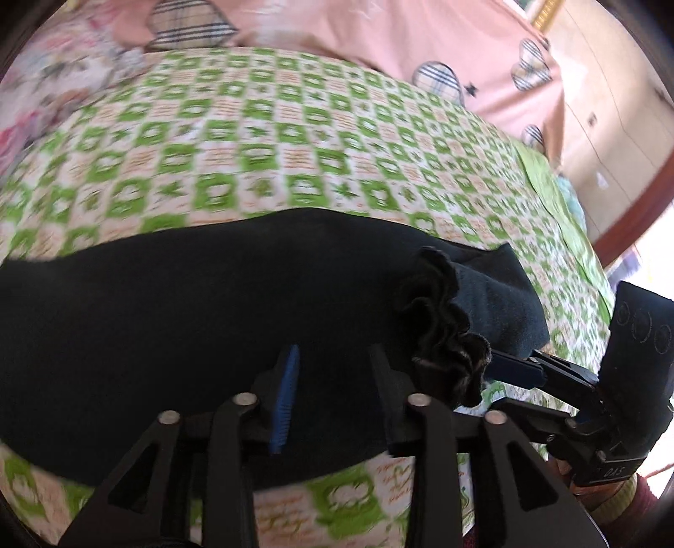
The z-distance from the camera to the spot at (x=472, y=438) is 6.2 centimeters.
The range from the camera to the bed at (x=294, y=147) is 25.0 centimeters.
The range from the camera to the dark pants at (x=189, y=304) is 11.9 centimeters.
The camera sees the spot at (x=127, y=359) at a depth of 9.6 centimeters.
From the dark pants at (x=189, y=304) to the bed at (x=294, y=147) it is 20.7 centimeters.
The picture puts the spot at (x=136, y=221) at a depth of 15.4 centimeters.
From the camera's viewpoint, the farther of the spot at (x=395, y=294) and the spot at (x=200, y=260) is the spot at (x=395, y=294).
